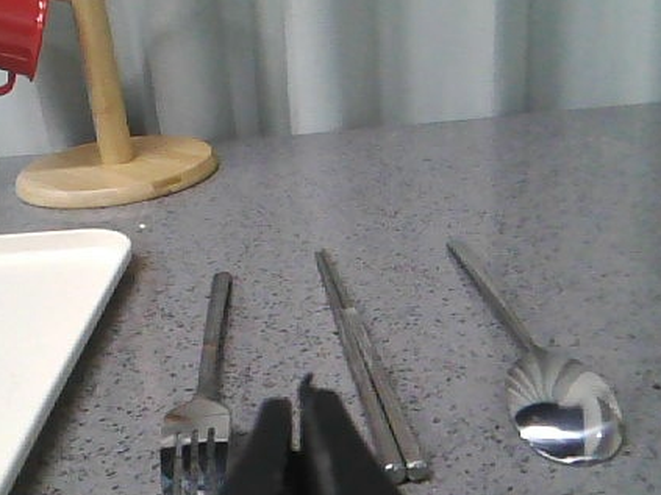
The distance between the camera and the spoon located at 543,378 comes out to 29.0 centimeters.
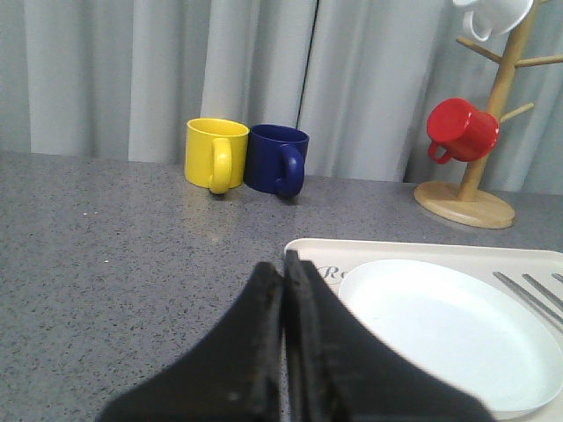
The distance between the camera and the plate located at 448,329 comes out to 39.3 centimeters.
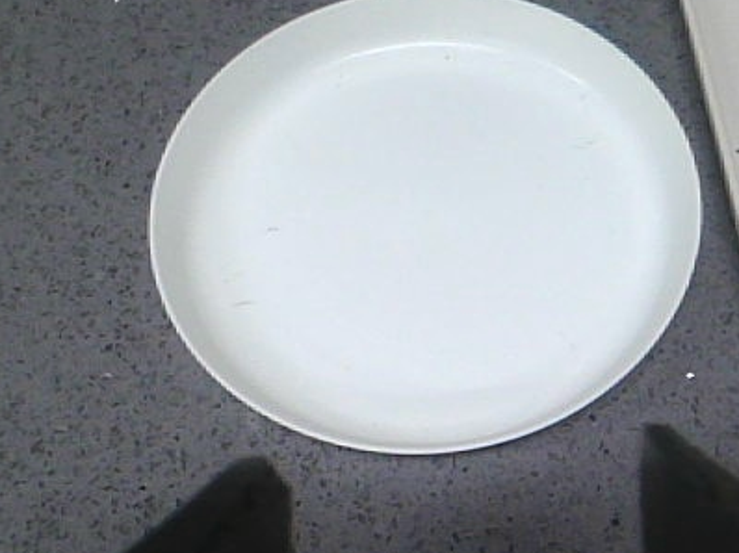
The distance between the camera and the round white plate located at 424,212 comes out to 32.9 centimeters.
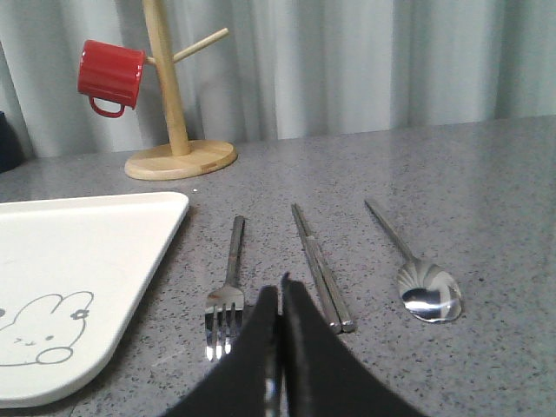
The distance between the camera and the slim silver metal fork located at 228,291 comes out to 27.6 centimeters.
